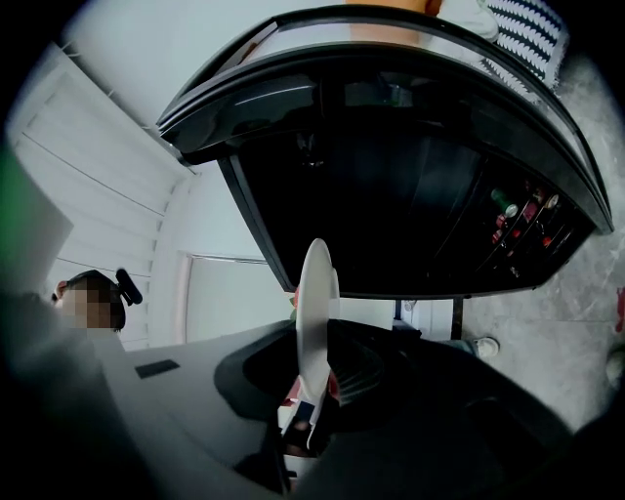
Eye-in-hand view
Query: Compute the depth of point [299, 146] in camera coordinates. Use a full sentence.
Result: The camera is separated from point [299, 146] by 0.153 m.
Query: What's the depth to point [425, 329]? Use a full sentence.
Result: The estimated depth of point [425, 329] from the camera is 0.726 m.
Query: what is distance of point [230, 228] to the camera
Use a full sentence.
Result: From the viewpoint of this photo, point [230, 228] is 1.112 m away.
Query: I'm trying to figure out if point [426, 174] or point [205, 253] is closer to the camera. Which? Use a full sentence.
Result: In the depth comparison of point [426, 174] and point [205, 253], the closer one is point [426, 174].
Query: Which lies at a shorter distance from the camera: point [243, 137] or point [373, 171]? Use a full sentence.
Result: Between point [373, 171] and point [243, 137], the nearer to the camera turns out to be point [243, 137].
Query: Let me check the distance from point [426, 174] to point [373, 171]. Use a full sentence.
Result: Between point [426, 174] and point [373, 171], the distance is 0.169 m.
